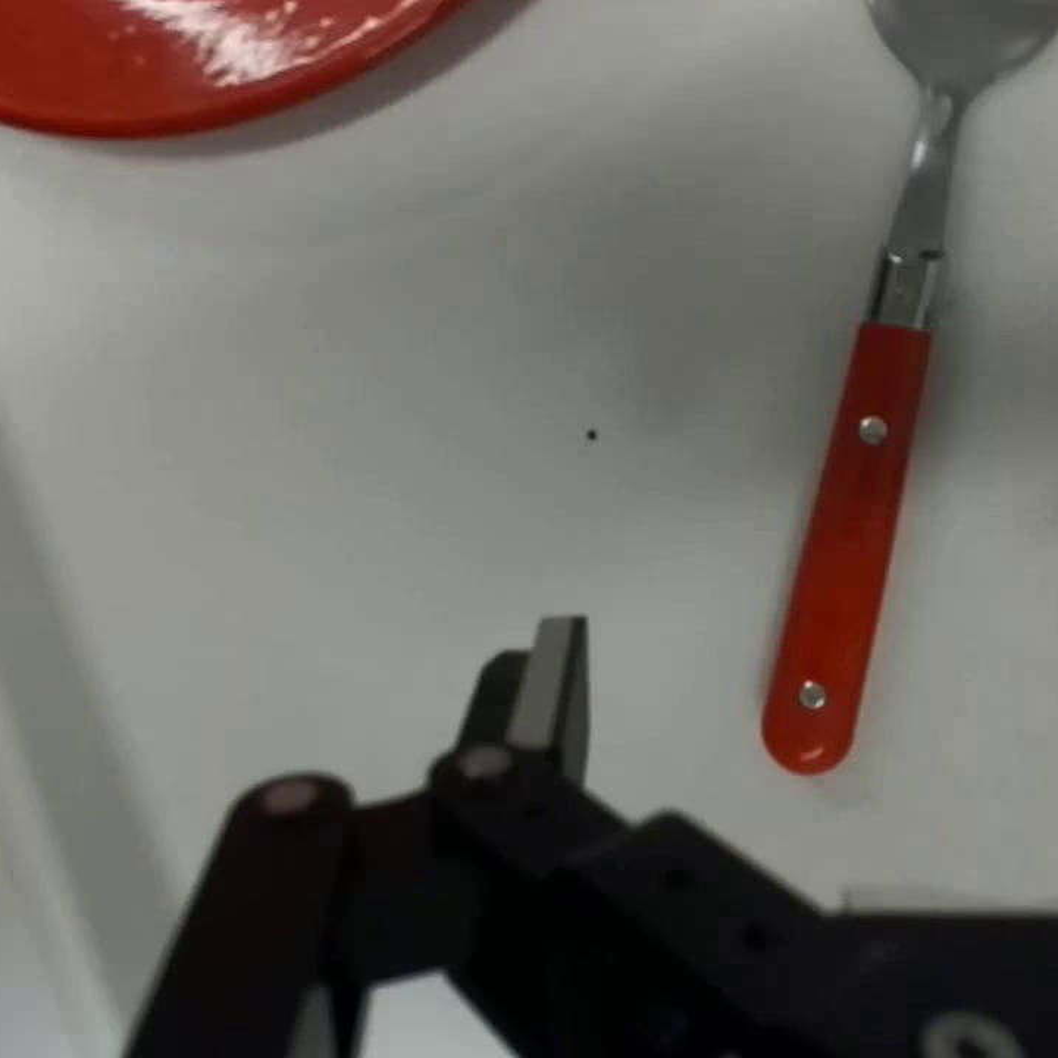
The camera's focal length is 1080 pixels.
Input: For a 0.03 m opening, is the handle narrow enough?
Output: Yes
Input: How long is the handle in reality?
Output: I make the handle about 0.09 m.
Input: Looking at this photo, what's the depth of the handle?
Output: Approximately 0.21 m.
